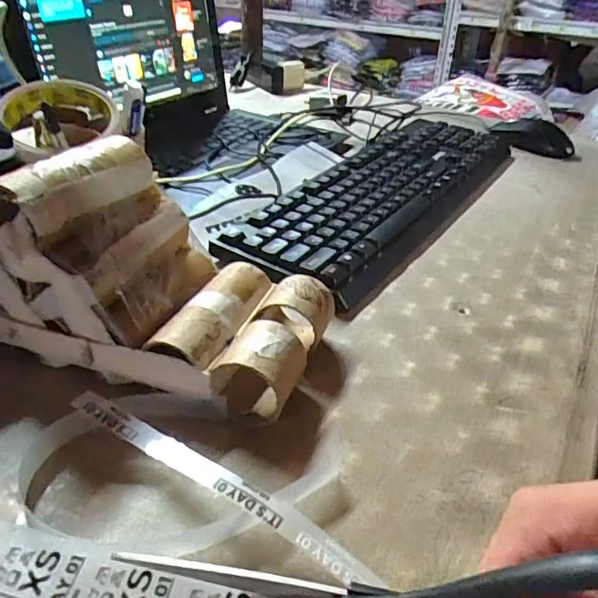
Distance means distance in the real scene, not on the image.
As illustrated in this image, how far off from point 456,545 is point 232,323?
0.17 meters

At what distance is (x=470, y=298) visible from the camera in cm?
40.9

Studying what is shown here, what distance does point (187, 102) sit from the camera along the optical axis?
728 millimetres

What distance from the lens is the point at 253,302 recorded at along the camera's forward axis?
33.4 centimetres

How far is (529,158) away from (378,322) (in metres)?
0.46

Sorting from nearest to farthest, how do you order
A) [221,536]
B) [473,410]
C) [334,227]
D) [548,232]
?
[221,536] → [473,410] → [334,227] → [548,232]

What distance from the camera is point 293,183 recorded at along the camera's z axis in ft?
1.90

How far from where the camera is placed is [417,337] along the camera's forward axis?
0.36 metres

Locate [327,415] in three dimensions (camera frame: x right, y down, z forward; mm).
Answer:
(17, 68, 297)

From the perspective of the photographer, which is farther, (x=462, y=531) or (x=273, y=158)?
(x=273, y=158)

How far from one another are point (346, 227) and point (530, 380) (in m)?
0.20

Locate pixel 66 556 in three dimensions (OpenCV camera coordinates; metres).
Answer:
(-0.092, 0.102, 0.201)

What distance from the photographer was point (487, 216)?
539 millimetres

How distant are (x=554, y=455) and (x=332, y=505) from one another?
0.13 m

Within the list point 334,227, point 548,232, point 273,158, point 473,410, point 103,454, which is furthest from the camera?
point 273,158

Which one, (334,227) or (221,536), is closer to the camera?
(221,536)

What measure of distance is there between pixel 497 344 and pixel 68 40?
540 mm

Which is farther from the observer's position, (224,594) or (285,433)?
(285,433)

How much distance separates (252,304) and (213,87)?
53.3cm

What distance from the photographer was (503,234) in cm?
51.0

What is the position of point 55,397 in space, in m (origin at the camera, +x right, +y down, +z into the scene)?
(-0.141, 0.057, 0.296)

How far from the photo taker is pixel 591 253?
1.571 feet

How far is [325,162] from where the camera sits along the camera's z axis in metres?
0.62
